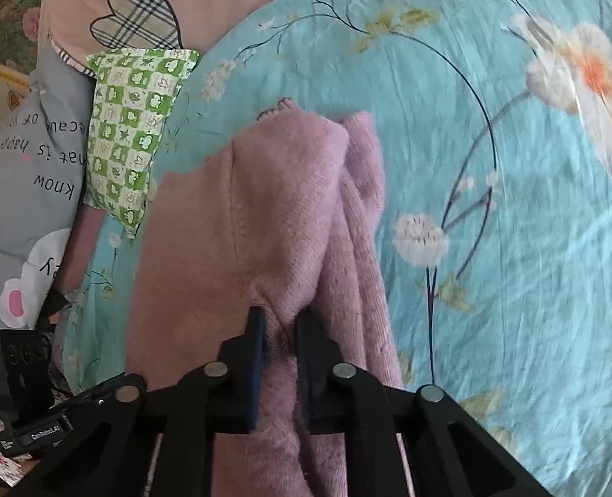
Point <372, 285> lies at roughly 117 millimeters from the camera.
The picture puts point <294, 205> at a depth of 116 millimeters.
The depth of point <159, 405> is 65 millimeters.
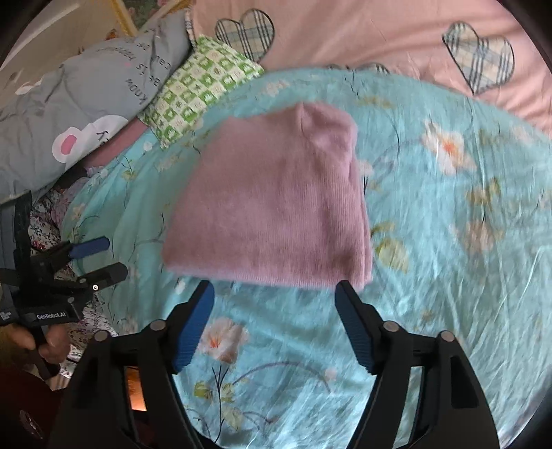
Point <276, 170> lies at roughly 206 millimeters from the camera.
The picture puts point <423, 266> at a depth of 170 millimeters.
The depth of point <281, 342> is 165 millimeters.
